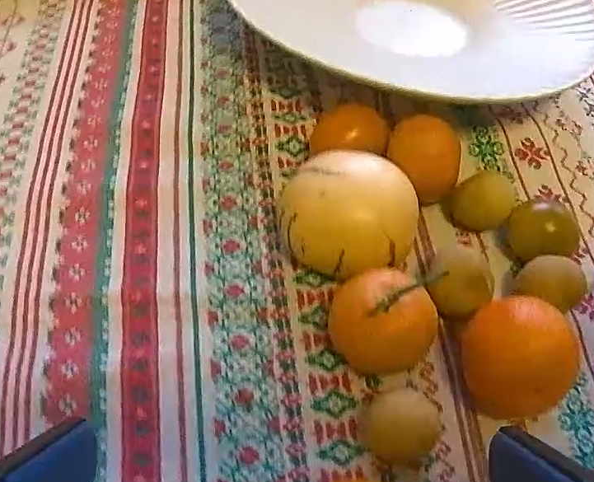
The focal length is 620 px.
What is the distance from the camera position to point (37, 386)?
207mm

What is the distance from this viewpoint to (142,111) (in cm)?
29.1

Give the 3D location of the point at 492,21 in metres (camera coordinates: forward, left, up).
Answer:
(0.331, -0.114, 0.130)

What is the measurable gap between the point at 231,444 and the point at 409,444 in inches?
2.36

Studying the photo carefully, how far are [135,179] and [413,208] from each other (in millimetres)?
122

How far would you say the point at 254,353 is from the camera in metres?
0.220

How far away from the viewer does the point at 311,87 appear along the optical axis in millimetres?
304

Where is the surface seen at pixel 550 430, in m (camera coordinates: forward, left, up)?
(0.206, -0.094, -0.069)

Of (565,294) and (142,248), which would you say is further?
(142,248)

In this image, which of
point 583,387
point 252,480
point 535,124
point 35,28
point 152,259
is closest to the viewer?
point 252,480

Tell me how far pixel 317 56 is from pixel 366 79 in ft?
0.083

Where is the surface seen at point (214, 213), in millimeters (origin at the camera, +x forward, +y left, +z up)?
(258, 35, 12)

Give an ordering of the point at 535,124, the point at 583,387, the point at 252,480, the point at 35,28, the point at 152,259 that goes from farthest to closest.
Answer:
1. the point at 35,28
2. the point at 535,124
3. the point at 152,259
4. the point at 583,387
5. the point at 252,480

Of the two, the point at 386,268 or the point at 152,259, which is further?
the point at 152,259

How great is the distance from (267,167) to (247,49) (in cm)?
8.8

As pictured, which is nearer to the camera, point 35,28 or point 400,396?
point 400,396

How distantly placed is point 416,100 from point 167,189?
13.4cm

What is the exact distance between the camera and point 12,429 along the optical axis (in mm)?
197

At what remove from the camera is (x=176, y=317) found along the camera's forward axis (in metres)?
0.227

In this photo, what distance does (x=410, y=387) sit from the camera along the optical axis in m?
0.198

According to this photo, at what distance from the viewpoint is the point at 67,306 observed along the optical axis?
0.228 m

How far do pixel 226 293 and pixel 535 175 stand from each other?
0.518 ft

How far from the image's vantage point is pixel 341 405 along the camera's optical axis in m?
0.210
